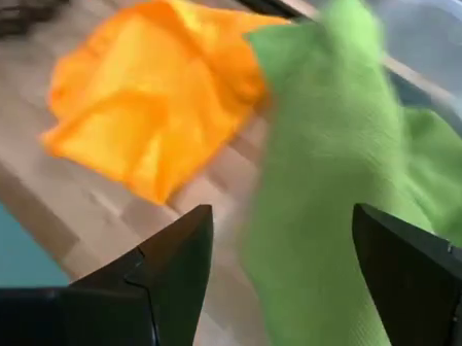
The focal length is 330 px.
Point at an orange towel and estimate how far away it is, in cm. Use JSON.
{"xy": [157, 88], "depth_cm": 37.9}
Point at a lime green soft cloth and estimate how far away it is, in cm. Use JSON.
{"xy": [422, 164], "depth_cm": 27.4}
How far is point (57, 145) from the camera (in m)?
0.357
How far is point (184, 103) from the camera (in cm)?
36.6
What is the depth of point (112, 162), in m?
0.355
